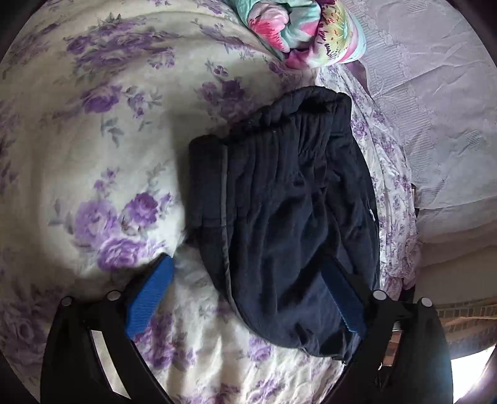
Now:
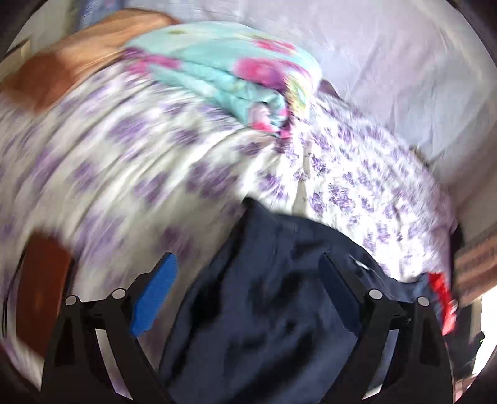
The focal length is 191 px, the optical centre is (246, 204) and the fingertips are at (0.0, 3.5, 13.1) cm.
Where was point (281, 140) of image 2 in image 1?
[283, 64]
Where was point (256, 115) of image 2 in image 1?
[265, 13]
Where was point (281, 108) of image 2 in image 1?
[310, 22]
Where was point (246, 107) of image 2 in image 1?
[259, 2]
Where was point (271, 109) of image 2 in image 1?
[293, 17]
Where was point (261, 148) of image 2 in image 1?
[247, 48]
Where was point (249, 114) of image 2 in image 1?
[256, 8]
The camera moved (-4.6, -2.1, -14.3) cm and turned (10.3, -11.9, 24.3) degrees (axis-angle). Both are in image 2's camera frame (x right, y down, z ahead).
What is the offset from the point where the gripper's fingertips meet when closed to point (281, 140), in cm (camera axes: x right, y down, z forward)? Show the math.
Match in image 1: (283, 64)
Lens distortion: too large to triangulate
Depth by eye ≈ 33.4 cm
Right of the camera ≈ 6.4 cm
Down from the camera ≈ -11.7 cm
From the fingertips = (right, down, depth) − fingertips = (6.4, -11.7, 33.4) − (0.0, 3.5, 13.1) = (6.4, -15.2, 20.3) cm
Is that point where the fingertips would close? no
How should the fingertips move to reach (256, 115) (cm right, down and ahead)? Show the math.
Match in image 1: (265, 13)
Lens distortion: too large to triangulate
Depth by eye ≈ 30.3 cm
Right of the camera ≈ 1.6 cm
Down from the camera ≈ -15.2 cm
From the fingertips = (right, down, depth) − fingertips = (1.6, -15.2, 30.3) − (0.0, 3.5, 13.1) = (1.6, -18.7, 17.2) cm
Is that point where the fingertips would close? no
